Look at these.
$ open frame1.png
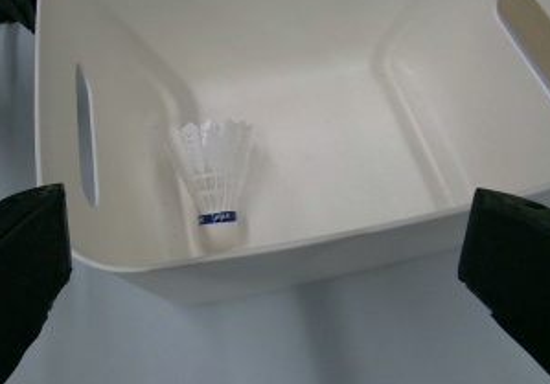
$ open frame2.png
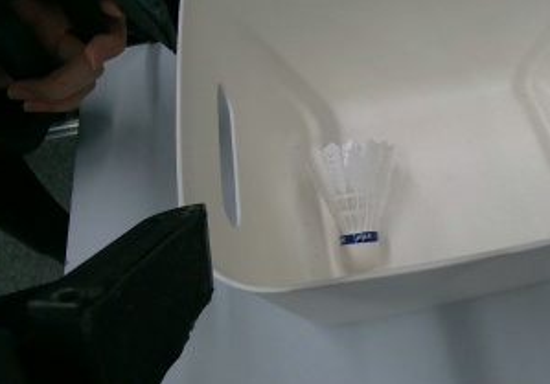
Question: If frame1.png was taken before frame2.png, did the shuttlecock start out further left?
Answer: yes

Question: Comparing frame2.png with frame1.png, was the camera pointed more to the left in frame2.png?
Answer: yes

